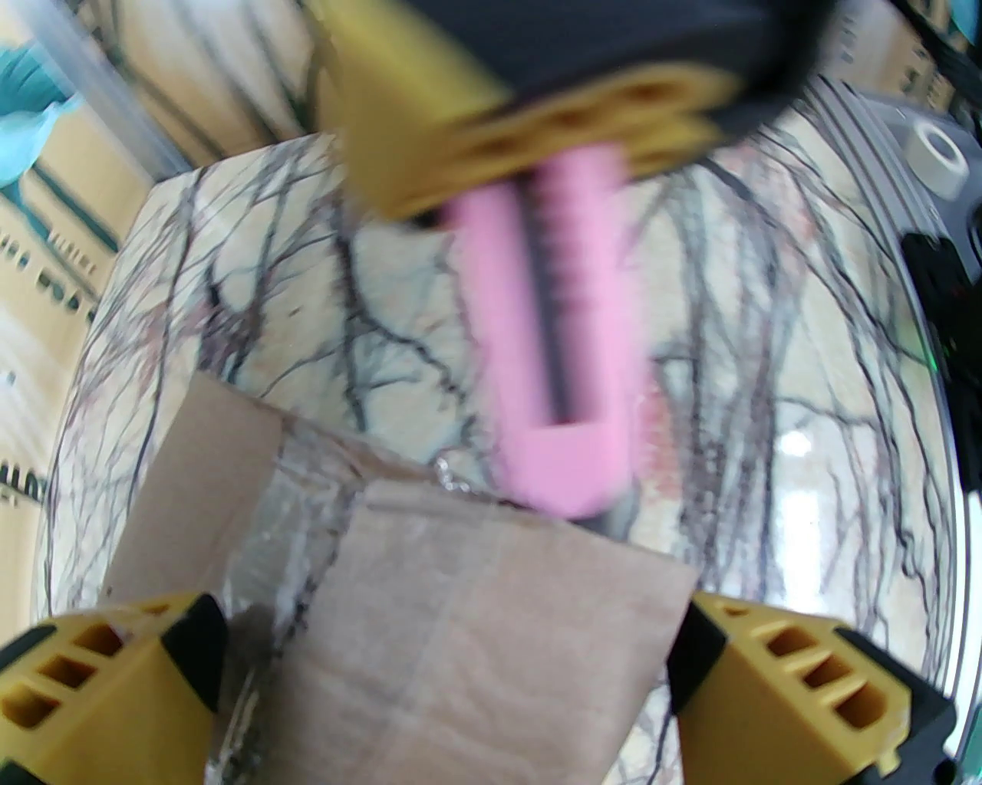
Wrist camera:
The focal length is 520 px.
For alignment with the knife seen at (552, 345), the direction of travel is right.
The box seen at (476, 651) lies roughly 0.8 inches from the fingertips.
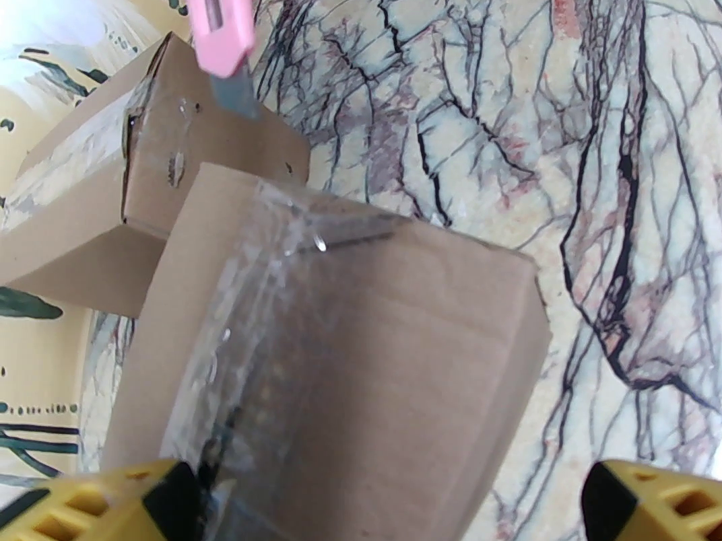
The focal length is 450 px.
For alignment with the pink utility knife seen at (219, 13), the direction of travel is left.
